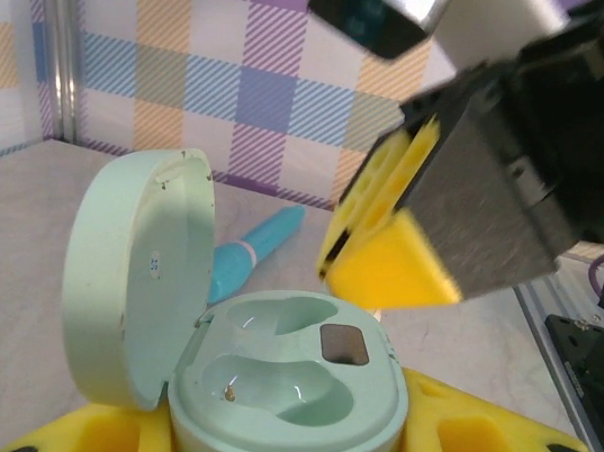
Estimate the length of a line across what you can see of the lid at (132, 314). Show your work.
Physical size ≈ 3.7 cm
Edge pixels: (120, 405), (154, 151)
Size in the image = √((154 − 120)² + (405 − 151)²) = 256 px
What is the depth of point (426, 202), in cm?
12.5
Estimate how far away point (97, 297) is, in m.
0.051
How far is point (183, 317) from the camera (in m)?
0.091
